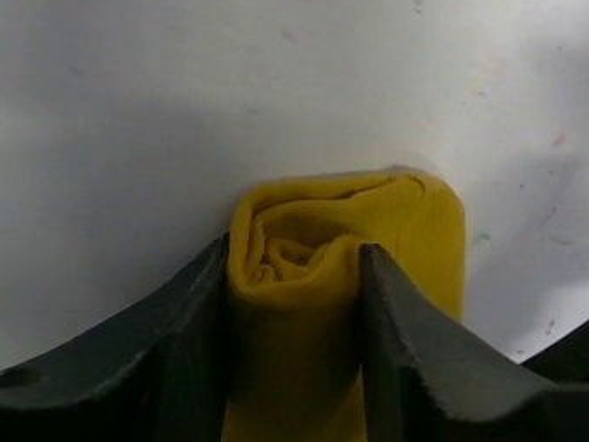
how far the mustard yellow sock at x=294, y=430 from gripper fingers
Give it in mm.
Answer: 36 millimeters
